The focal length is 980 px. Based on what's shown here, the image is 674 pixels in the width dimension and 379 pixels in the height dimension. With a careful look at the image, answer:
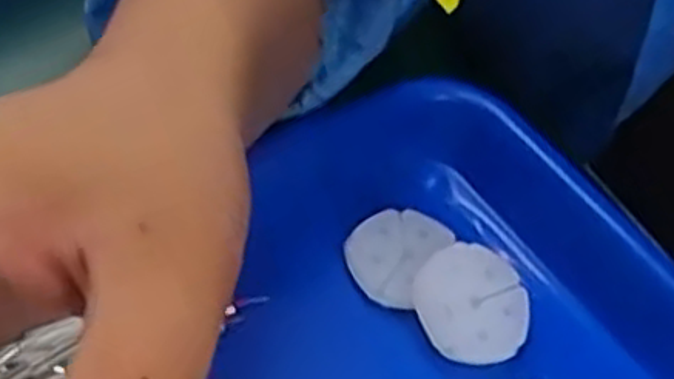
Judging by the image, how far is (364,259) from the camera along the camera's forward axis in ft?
1.061

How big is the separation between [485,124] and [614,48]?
0.049 meters

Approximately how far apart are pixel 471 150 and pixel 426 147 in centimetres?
1.6

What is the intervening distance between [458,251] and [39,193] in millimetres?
175

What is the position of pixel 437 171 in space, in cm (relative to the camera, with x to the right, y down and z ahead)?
(3.6, -0.6, 36.4)

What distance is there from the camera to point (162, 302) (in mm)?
162

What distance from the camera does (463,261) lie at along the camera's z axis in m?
0.321

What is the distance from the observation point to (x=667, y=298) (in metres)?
0.351

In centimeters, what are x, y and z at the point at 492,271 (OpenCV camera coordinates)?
(4.9, 2.7, 32.2)

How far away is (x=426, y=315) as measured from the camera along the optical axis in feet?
1.015

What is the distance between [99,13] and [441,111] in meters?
0.127

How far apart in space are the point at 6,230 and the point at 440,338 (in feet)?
0.553

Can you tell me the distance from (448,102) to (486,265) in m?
0.068

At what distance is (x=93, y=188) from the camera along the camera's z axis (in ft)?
0.581

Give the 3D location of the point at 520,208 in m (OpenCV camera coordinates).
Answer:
(0.065, 0.007, 0.365)

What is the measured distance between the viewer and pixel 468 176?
0.365 metres

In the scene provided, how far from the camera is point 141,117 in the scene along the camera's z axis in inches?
7.75

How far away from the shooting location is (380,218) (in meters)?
0.334
